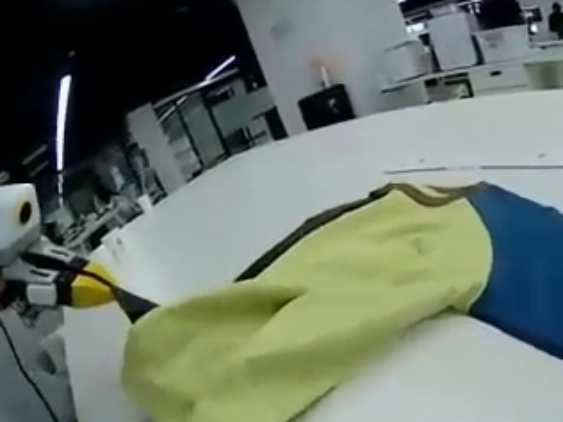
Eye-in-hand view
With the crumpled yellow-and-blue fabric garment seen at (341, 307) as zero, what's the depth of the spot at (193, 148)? 560.3 cm
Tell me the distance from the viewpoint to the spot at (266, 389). 23.5 cm
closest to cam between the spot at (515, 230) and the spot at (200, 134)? the spot at (515, 230)
